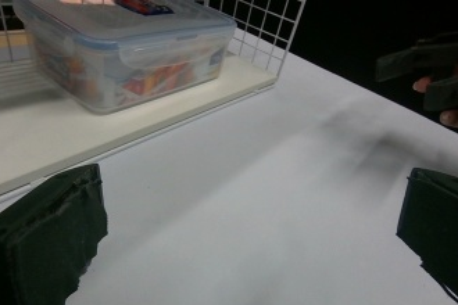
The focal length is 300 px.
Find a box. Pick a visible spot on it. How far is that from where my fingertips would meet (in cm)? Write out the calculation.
Where the fingertips would meet: at (250, 171), depth ~ 11.2 cm
Box: at (124, 51), depth ~ 23.8 cm
Forward = object depth - fingertip depth = 23.8 - 11.2 = 12.6 cm
Right of the fingertips ~ -8.9 cm
Down from the fingertips ~ -9.3 cm
Distance = sqrt(forward**2 + right**2 + down**2) = sqrt(12.6**2 + (-8.9)**2 + (-9.3)**2) = 18.0 cm
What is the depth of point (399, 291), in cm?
21.1
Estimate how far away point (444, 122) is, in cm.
33.7
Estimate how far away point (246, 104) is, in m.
0.377
